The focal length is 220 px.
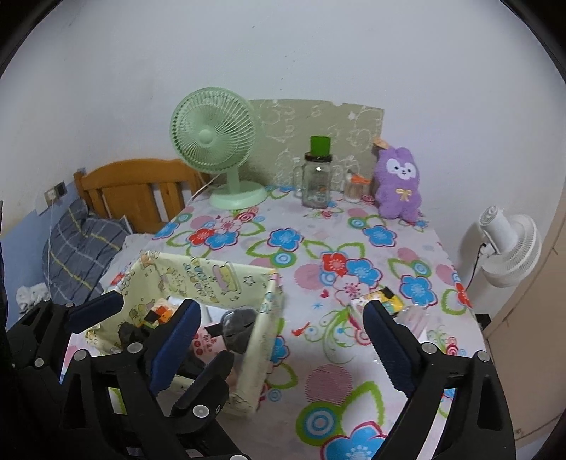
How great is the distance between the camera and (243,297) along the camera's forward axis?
270 millimetres

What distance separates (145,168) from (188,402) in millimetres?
892

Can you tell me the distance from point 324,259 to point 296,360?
0.684 feet

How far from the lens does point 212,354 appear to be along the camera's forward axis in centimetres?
22.3

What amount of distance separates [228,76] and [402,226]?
665 mm

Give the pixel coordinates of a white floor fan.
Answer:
(509, 248)

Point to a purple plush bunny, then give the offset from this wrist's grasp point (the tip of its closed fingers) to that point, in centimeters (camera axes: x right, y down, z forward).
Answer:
(398,182), offset (30.7, -19.4, 37.0)

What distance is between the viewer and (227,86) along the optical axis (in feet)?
1.746

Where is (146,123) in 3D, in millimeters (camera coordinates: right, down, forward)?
(-515, -457, 627)

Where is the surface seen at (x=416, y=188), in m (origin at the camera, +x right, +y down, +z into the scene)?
(0.370, -0.150, 0.502)

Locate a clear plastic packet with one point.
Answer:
(416,320)

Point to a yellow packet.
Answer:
(384, 299)

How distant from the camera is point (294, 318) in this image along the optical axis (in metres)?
0.302

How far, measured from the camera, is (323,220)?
1.715 feet

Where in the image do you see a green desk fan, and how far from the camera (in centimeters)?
[214,136], 41.7 centimeters

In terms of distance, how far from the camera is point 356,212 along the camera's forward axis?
0.557m

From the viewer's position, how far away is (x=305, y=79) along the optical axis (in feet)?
1.609

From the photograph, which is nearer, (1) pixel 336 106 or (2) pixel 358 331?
(2) pixel 358 331

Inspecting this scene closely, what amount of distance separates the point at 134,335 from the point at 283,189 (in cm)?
59.4

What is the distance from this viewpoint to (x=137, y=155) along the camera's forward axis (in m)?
0.714

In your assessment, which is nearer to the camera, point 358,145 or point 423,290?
point 423,290

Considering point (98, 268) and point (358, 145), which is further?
point (98, 268)

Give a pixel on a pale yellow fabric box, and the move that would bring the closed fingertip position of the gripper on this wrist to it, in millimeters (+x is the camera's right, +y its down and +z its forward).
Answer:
[202, 274], offset (-104, 5, 138)
